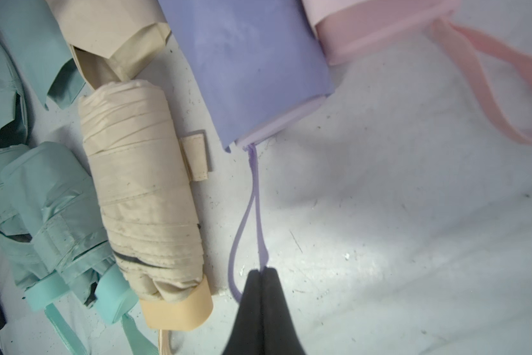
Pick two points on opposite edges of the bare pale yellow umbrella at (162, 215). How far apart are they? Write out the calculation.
Physical size ≈ 15.2 cm
Opposite edges: (128, 82), (191, 329)
Size in the image = √((191 − 128)² + (329 − 82)²) = 255 px
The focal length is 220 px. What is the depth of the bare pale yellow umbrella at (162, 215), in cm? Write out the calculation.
Distance from the camera = focal length × physical size ÷ size in the image = 220 × 15.2 ÷ 255 = 13.1 cm
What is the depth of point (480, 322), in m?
0.105
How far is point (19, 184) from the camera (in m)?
0.181
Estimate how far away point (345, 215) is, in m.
0.124
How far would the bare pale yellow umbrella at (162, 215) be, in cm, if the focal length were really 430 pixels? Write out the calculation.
Distance from the camera = focal length × physical size ÷ size in the image = 430 × 15.2 ÷ 255 = 25.6 cm
